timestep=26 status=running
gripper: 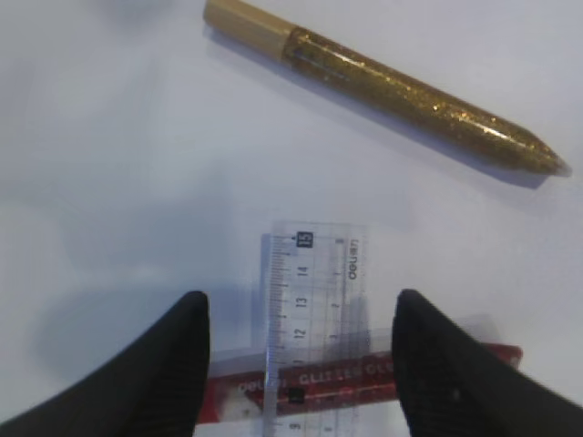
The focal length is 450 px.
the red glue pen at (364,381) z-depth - 5.8 inches
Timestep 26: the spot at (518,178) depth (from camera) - 6.0 inches
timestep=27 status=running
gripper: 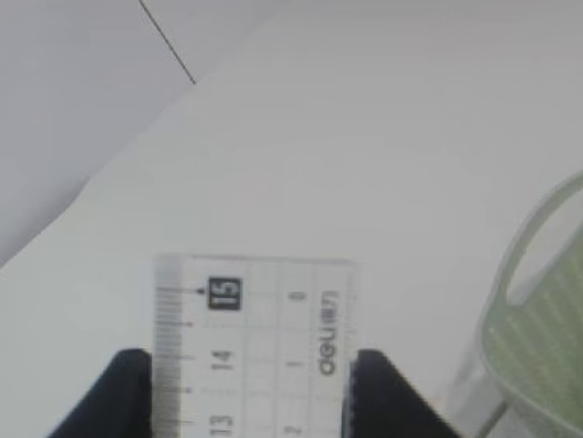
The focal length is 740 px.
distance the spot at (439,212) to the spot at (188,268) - 16.3 inches
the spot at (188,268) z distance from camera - 4.4 inches
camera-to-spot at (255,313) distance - 4.4 inches
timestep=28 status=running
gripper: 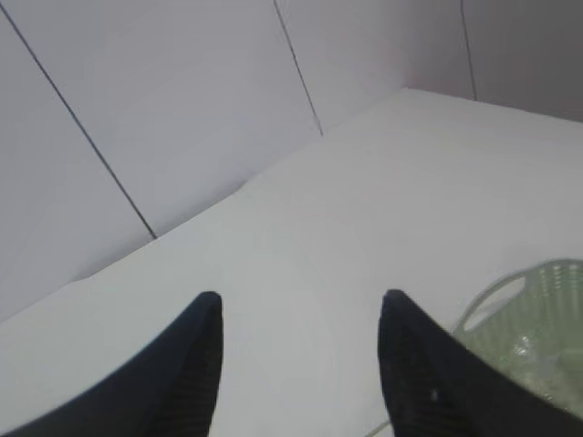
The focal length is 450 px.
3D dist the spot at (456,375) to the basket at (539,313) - 14.3 inches
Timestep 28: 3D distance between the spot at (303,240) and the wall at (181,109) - 13.5 inches
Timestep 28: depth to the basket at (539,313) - 15.3 inches
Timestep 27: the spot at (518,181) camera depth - 19.4 inches
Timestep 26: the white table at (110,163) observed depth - 6.7 inches
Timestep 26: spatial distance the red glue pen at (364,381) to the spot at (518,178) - 3.4 inches
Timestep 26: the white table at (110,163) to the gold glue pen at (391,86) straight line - 4.2 inches
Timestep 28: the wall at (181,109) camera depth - 31.9 inches
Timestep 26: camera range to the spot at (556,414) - 2.6 inches
